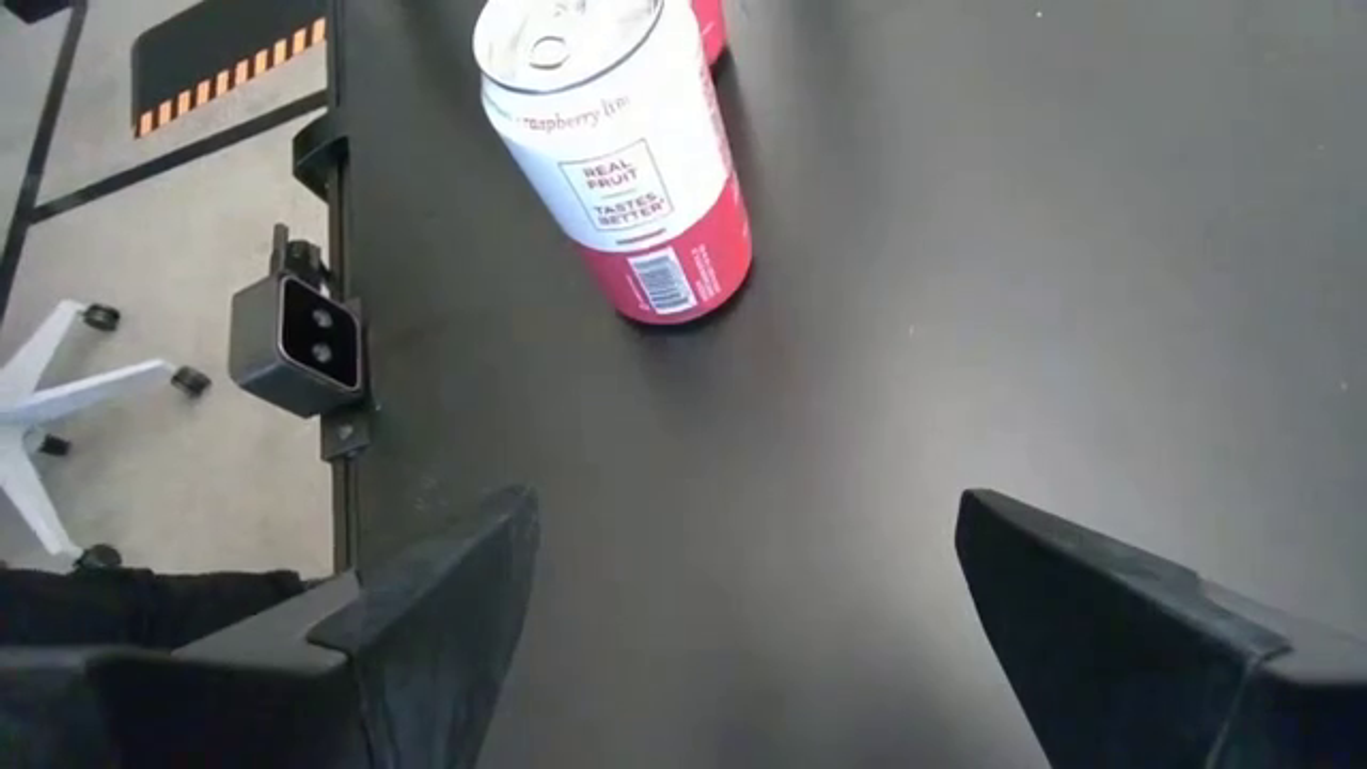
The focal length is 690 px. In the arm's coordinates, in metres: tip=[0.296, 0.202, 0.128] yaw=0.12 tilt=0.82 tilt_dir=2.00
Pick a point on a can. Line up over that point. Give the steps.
Can: pixel (601, 97)
Where the gripper would land: (844, 599)
Error right in the picture ≈ -0.041 m
Error up in the picture ≈ 0.116 m
Picture right, in the arm's axes = (cos(yaw), sin(yaw)) = (cos(0.12), sin(0.12)) = (0.993, 0.120)
Picture up, in the arm's axes = (-sin(yaw), cos(yaw)) = (-0.120, 0.993)
Move = error right * picture right + error up * picture up = -0.041 * (0.993, 0.120) + 0.116 * (-0.120, 0.993) = (-0.055, 0.110) m
New position = tip + move = (0.296, 0.202) + (-0.055, 0.110) = (0.241, 0.312) m
Length of the move = sqrt((-0.055)^2 + 0.110^2) = 0.123 m
Lined up before the move (within 0.02 m)? 0.123 >= 0.02, so no
